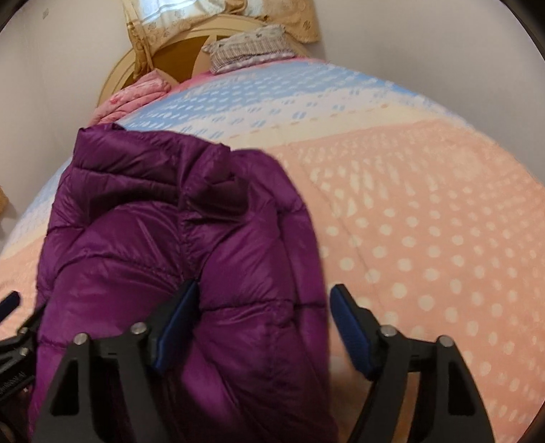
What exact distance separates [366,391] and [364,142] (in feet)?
0.78

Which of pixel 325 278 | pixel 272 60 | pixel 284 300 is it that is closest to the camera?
pixel 284 300

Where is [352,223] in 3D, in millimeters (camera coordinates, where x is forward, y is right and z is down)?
(146, 56, 1)

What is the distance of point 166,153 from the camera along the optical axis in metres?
0.13

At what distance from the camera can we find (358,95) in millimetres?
363

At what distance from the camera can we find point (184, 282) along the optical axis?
0.327 feet

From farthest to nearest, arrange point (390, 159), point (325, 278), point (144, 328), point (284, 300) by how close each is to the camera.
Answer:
point (390, 159) → point (325, 278) → point (284, 300) → point (144, 328)

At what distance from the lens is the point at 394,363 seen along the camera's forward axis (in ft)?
0.17

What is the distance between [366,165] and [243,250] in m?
0.15

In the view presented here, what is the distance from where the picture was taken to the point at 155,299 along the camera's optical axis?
9.5 centimetres

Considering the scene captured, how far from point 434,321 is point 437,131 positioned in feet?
0.89

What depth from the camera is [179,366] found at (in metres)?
0.07

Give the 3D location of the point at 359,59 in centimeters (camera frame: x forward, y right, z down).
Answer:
(135.8, 73.9, -134.6)

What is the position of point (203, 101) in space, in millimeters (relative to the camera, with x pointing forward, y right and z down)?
(558, -200, -357)

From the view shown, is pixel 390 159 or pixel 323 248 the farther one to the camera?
pixel 390 159

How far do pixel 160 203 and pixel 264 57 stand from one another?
1.40m

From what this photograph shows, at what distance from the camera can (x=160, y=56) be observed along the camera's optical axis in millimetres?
1136

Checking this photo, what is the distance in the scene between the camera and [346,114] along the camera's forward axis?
29.7 cm

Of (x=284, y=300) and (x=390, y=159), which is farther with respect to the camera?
(x=390, y=159)

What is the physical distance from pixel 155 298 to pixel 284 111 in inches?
13.80

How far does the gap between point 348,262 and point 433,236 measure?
66 mm

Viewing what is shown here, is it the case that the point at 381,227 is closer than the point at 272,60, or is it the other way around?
the point at 381,227

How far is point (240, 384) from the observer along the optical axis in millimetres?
68
